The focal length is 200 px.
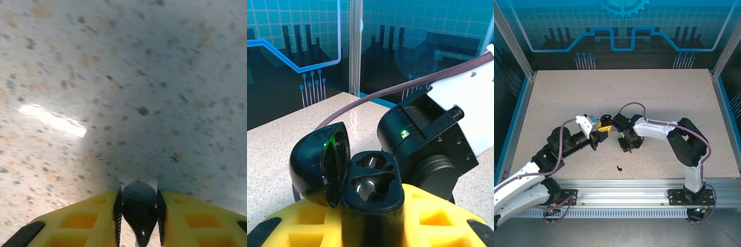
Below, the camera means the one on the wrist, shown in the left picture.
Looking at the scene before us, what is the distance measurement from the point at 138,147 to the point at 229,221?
4.1 cm

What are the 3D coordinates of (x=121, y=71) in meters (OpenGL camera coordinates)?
(-0.001, 0.018, -0.071)

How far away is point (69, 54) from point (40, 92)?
19 millimetres

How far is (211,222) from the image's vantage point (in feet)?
0.212

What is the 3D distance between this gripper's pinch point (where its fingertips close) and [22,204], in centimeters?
5.8

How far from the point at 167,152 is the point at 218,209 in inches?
1.08

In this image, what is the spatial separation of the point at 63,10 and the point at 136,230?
91 mm

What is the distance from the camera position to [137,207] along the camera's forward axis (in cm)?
8.9

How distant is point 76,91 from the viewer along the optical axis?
0.251 feet

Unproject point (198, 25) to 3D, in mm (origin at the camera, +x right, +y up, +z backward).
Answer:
(24, 31, -63)

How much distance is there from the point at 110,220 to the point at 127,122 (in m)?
0.035

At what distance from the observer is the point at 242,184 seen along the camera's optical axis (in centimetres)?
8.3

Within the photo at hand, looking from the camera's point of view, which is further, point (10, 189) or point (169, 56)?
point (10, 189)

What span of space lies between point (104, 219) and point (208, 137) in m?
0.048

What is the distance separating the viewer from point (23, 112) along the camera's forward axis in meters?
0.082

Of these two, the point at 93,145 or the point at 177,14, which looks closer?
the point at 177,14

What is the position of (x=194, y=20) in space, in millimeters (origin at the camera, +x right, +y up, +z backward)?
(23, 33, -63)

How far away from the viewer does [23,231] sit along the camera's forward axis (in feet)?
0.194

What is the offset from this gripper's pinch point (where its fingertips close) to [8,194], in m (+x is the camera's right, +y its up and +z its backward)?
(-0.063, 0.001, -0.008)

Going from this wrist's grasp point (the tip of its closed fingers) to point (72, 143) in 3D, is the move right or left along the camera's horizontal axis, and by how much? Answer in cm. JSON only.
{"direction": "left", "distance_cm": 2.8}

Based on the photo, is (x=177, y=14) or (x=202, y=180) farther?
(x=202, y=180)

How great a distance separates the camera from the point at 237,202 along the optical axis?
8.7cm

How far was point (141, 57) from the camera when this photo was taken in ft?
0.226

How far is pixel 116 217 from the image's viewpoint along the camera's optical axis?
0.076 meters
